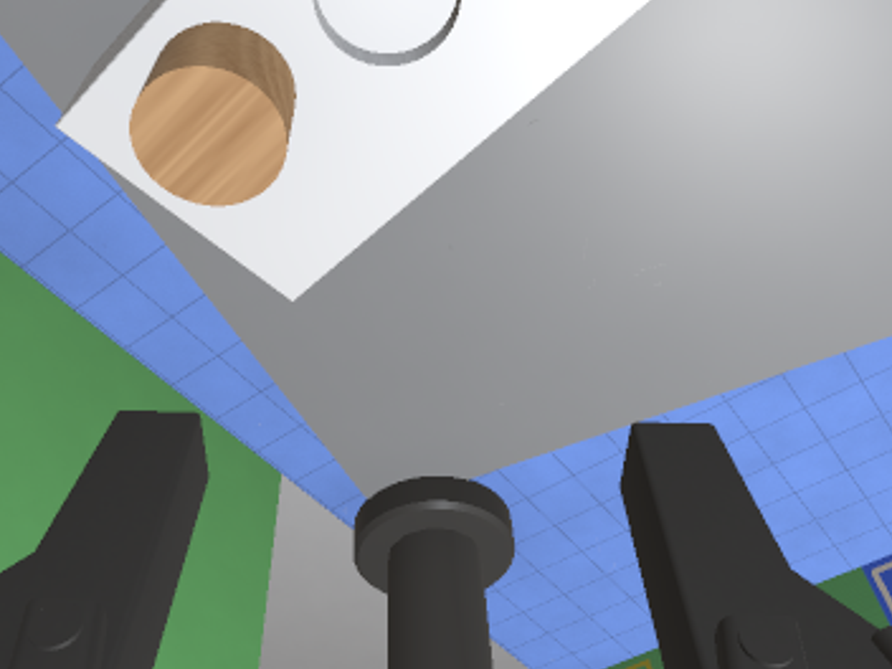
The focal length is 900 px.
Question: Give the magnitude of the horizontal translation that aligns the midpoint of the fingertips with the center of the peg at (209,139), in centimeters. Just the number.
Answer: 7

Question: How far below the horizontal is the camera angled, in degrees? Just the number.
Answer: 50

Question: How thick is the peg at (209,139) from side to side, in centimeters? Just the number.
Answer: 5

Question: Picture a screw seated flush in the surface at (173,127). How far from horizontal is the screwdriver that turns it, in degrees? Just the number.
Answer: 90

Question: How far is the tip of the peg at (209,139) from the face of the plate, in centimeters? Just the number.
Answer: 3

